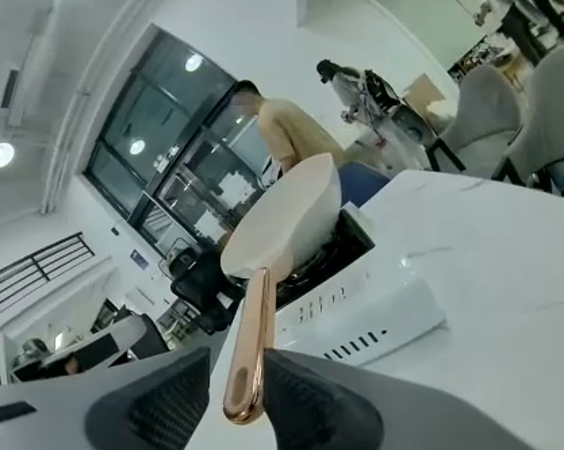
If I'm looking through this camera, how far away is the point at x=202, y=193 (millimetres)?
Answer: 3403
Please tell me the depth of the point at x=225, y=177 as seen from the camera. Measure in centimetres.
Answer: 330.4
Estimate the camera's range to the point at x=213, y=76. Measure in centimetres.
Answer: 283.8
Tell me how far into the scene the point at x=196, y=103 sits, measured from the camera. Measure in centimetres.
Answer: 296.9
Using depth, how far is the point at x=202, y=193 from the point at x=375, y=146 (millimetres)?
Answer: 2723
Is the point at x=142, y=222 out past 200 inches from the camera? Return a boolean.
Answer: false
